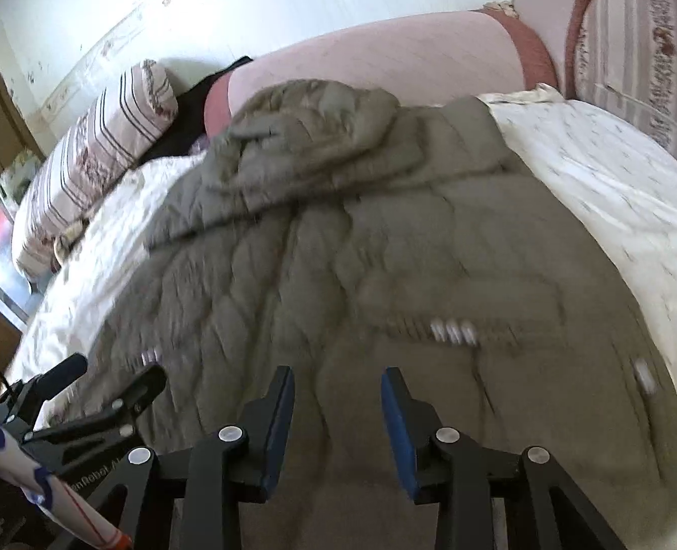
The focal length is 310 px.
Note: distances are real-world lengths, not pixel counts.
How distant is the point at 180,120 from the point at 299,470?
0.820 m

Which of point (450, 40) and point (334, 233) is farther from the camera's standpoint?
point (450, 40)

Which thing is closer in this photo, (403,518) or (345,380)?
(403,518)

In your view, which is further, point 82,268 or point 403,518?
point 82,268

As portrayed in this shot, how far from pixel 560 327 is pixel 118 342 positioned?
37.8 cm

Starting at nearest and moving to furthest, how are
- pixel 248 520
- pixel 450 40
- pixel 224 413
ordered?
pixel 248 520
pixel 224 413
pixel 450 40

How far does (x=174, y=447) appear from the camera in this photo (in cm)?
15.6

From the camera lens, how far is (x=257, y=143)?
1.100ft

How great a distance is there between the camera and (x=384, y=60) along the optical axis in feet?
1.621

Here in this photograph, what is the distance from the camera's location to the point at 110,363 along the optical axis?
0.240 m

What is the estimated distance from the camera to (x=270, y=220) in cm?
32.4

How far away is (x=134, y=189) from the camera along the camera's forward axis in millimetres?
647

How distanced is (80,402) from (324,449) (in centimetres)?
25.7

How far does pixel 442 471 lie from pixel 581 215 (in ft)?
0.959

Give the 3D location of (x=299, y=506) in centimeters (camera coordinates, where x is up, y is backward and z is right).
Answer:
(-11.1, -11.8, -1.9)

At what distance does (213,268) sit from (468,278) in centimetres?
22.8

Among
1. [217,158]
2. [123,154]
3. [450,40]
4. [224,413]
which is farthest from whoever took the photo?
[123,154]

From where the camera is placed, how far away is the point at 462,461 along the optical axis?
61 millimetres

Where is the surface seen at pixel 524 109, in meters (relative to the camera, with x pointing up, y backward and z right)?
(0.302, -0.423, 0.332)

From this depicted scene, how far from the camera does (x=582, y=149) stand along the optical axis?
307 mm

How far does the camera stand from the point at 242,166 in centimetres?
32.6

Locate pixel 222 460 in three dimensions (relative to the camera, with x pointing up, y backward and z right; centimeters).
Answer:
(-4.4, -6.1, -2.8)

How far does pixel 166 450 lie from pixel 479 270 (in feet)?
0.794
